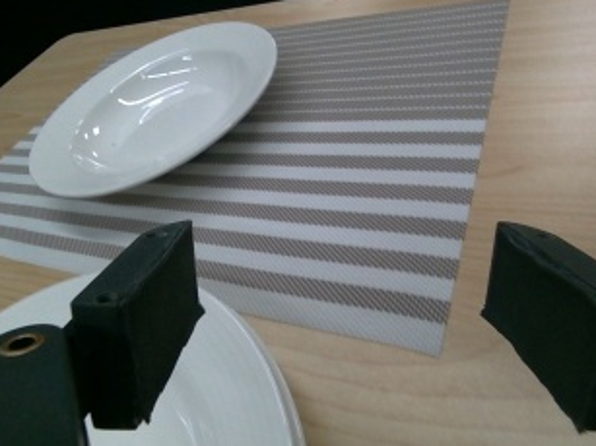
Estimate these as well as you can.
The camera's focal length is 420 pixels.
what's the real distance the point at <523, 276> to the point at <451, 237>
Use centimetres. Measured in 3D, the distance from the point at <523, 276> to the point at <451, 237> is 13.0 cm.
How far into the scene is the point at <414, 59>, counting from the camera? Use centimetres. Looking through the camera, the point at <414, 59> is about 31.3 cm away.
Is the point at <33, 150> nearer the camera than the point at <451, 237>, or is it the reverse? Of the point at <33, 150> and the point at <451, 237>, the shallower in depth is the point at <451, 237>.
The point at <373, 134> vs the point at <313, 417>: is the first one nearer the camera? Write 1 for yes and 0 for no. 0
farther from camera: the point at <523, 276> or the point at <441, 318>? Between the point at <523, 276> and the point at <441, 318>, the greater distance from the camera belongs to the point at <441, 318>.
